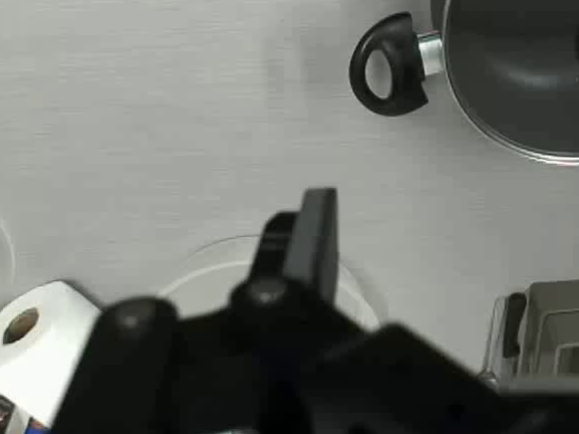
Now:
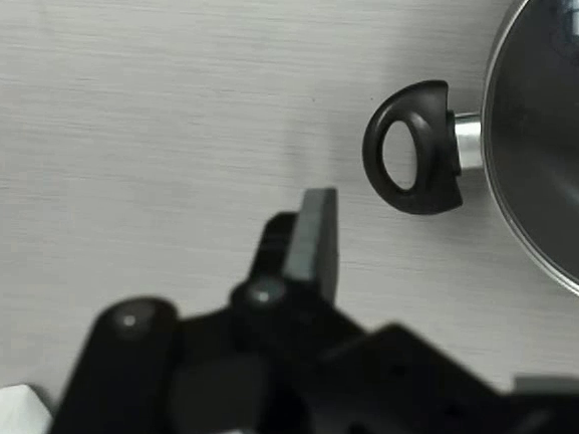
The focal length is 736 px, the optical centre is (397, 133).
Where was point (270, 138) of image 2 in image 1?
[246, 56]
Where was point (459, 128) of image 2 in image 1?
[421, 45]
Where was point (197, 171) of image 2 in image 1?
[184, 91]
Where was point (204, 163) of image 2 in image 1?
[190, 84]
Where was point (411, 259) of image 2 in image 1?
[376, 134]
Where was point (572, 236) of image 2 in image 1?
[512, 113]
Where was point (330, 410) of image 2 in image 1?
on the gripper
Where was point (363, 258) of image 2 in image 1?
[336, 139]
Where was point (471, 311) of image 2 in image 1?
[426, 165]
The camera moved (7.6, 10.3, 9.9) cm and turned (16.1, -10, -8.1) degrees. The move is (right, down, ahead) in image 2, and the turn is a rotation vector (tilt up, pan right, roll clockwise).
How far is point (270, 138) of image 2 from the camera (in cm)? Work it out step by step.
Same point in image 1: (246, 56)
Lens distortion: small
With the camera's turn undone = (246, 56) rotated by (-16.1, 10, 8.1) degrees = (374, 252)
Parallax in y = 252 − 138 = 114 px
Pixels from centre = 252 − 133 = 119 px
Depth = (focal length × move down − pixels from centre × move ahead) ÷ parallax = (736 × 10.3 − 119 × 9.9) ÷ 114 = (7580.8 − 1178.1) ÷ 114 = 6402.7 ÷ 114 = 56.2 cm
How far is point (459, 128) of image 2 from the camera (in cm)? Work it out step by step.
Same point in image 1: (421, 45)
Lens distortion: small
With the camera's turn undone = (421, 45) rotated by (-16.1, 10, 8.1) degrees = (550, 267)
Parallax in y = 267 − 128 = 139 px
Pixels from centre = 267 − 133 = 134 px
Depth = (focal length × move down − pixels from centre × move ahead) ÷ parallax = (736 × 10.3 − 134 × 9.9) ÷ 139 = (7580.8 − 1326.6) ÷ 139 = 6254.2 ÷ 139 = 45.0 cm
